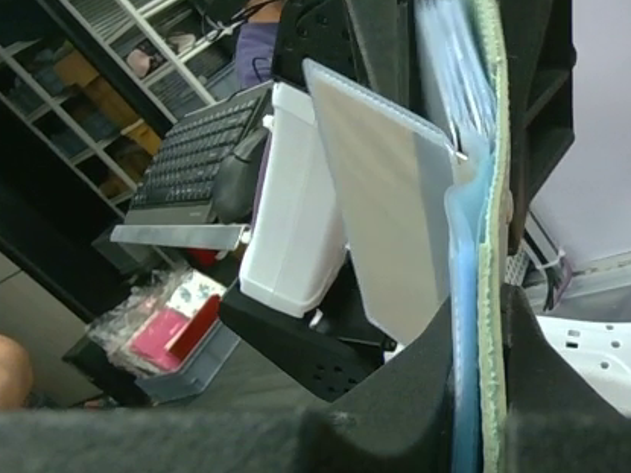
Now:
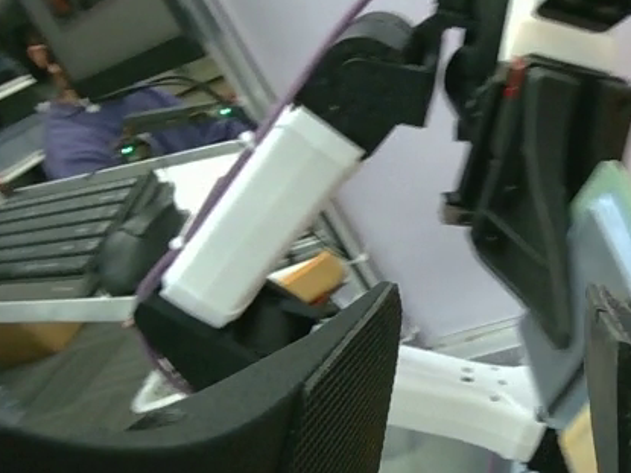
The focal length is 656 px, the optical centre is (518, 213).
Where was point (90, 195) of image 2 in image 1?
[223, 119]
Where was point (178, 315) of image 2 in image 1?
moved
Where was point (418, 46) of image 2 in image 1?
moved
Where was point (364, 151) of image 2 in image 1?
moved
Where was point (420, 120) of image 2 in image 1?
moved
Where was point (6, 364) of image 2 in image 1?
hidden
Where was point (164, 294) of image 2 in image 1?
moved
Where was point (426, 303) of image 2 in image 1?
[573, 224]
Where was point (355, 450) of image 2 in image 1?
on the gripper
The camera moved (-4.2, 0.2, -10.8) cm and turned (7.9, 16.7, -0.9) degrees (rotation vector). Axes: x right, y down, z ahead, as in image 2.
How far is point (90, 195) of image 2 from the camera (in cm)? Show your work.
Match in image 1: (223, 119)
Lens distortion: small
Without the rotation = (223, 119) rotated by (-7.9, -16.7, 0.9) degrees = (-43, 194)
Shift in x = -43 - 90 = -133 px
Pixels from centre = -43 - 518 = -561 px
Depth = (focal length * move right - pixels from centre * move ahead) / shift = (656 * (-4.2) - (-561) * (-10.8)) / (-133) = (-2755.2 - 6058.8) / (-133) = -8814 / (-133) = 66.3 cm
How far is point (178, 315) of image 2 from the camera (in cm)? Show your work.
Match in image 1: it moved, so can't triangulate
Depth ~ 43.8 cm
